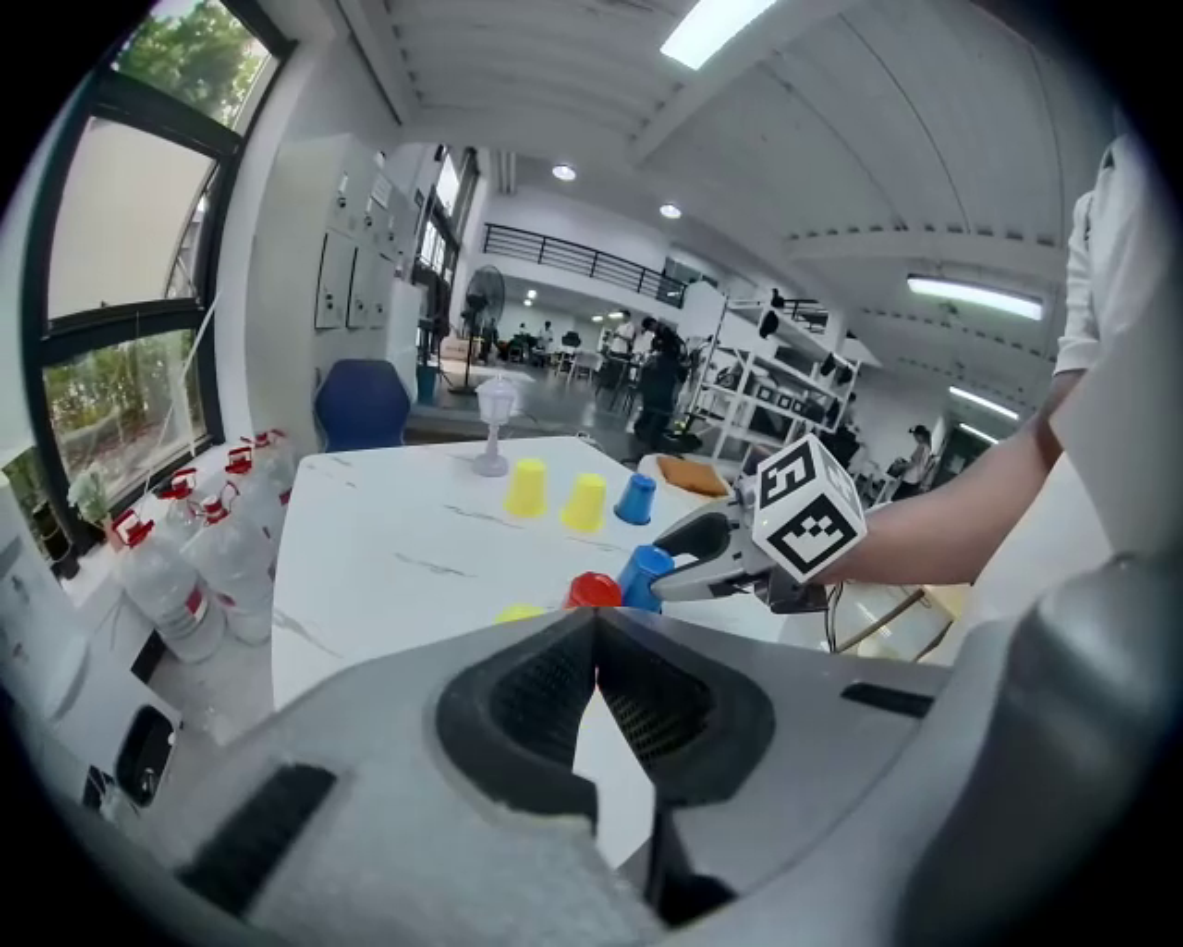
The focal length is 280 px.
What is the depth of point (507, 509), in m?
0.448
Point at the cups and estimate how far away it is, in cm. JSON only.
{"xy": [592, 590], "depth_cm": 23.4}
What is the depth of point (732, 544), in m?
0.228
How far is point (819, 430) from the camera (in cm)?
292.7
